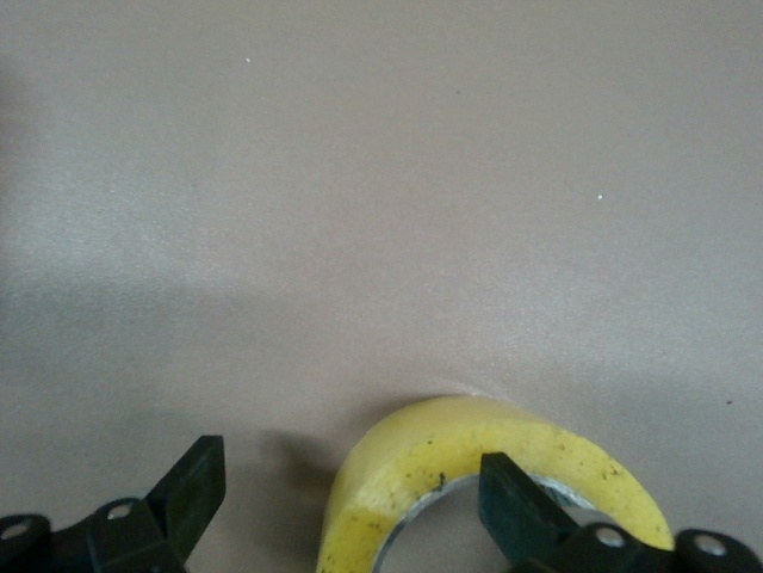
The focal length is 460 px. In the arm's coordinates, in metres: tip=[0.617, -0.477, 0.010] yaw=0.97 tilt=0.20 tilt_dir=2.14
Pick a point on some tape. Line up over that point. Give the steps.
Tape: at (477, 436)
Where the gripper would land: (356, 466)
Error right in the image ≈ 0.035 m
Error up in the image ≈ 0.017 m
Image right, in the arm's axes = (cos(yaw), sin(yaw)) = (cos(0.97), sin(0.97)) = (0.565, 0.825)
Image up, in the arm's axes = (-sin(yaw), cos(yaw)) = (-0.825, 0.565)
Move = error right × image right + error up × image up = 0.035 × (0.565, 0.825) + 0.017 × (-0.825, 0.565) = (0.006, 0.038) m
Goal = tip + move = (0.617, -0.477) + (0.006, 0.038) = (0.623, -0.439) m
Distance to move = √(0.006² + 0.038²) = 0.038 m
Already lined up (within 0.02 m)? 0.038 ≥ 0.02, so no
